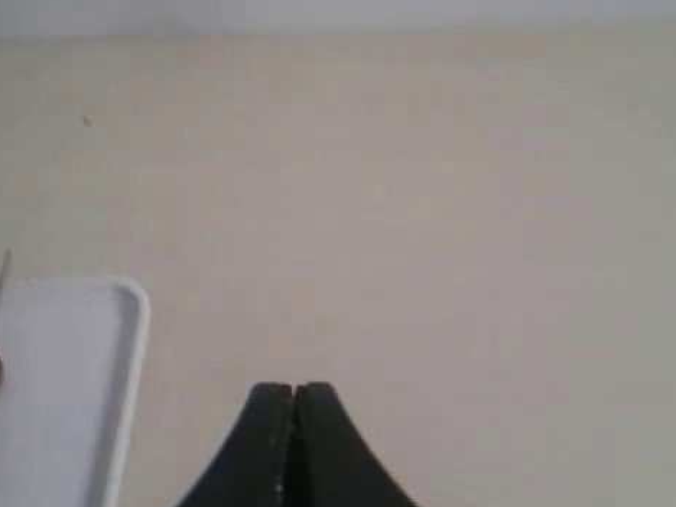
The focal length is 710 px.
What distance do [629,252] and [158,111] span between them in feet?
1.206

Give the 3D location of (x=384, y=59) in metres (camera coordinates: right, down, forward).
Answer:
(0.040, -0.166, 0.612)

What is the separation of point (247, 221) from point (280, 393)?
393 mm

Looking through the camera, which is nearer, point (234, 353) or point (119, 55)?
point (234, 353)

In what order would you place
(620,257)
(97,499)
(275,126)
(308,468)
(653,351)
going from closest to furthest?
(308,468) → (97,499) → (653,351) → (620,257) → (275,126)

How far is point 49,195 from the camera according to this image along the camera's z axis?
20.44 inches

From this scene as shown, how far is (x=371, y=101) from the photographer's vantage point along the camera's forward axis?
57.7 centimetres

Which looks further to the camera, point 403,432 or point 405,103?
point 405,103

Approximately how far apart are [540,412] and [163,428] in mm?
209

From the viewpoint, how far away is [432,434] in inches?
15.56

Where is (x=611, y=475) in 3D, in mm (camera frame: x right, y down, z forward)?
(139, 113, 379)

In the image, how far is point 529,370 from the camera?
0.419 m

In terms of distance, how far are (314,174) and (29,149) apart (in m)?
0.230

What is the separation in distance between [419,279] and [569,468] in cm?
14.0

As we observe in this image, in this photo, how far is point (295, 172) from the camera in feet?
1.733

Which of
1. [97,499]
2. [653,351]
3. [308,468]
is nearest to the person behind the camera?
[308,468]

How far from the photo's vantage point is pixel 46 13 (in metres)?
0.624

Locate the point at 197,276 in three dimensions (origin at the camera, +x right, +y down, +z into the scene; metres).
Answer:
(-0.094, 0.015, 0.468)

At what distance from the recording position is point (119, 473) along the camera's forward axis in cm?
37.8

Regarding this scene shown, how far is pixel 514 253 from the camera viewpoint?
0.473 metres

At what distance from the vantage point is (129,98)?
589 mm

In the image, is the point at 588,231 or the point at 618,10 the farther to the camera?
the point at 618,10

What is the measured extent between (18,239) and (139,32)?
0.244 m
